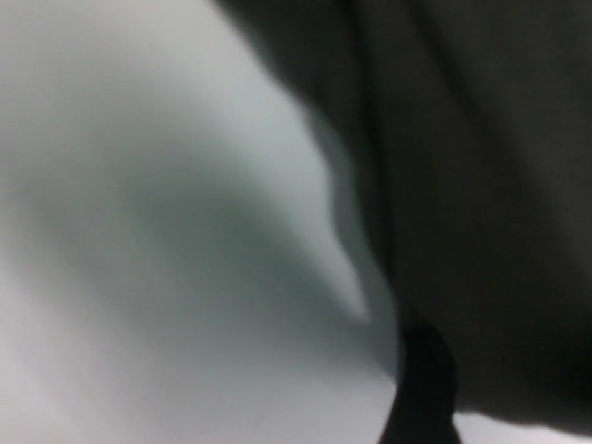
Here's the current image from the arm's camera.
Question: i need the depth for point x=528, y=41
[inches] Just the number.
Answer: 4.8

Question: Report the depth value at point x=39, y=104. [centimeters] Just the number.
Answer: 12.9

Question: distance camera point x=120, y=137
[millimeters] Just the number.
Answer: 130

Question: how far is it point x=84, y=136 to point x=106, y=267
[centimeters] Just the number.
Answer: 3.0

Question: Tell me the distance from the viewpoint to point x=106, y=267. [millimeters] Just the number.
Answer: 133

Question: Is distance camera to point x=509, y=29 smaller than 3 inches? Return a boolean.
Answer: false

